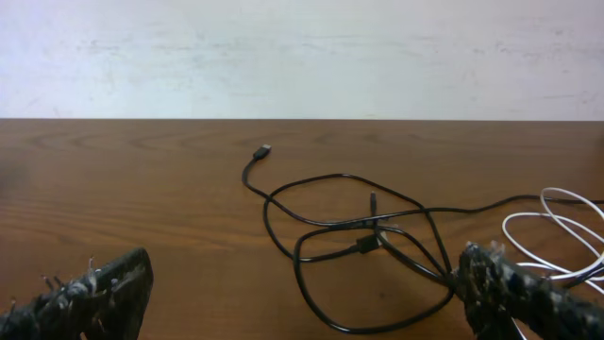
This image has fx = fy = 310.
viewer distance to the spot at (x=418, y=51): 530 millimeters.
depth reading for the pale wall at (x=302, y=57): 545 millimeters.
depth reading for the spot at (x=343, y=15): 507 millimeters.
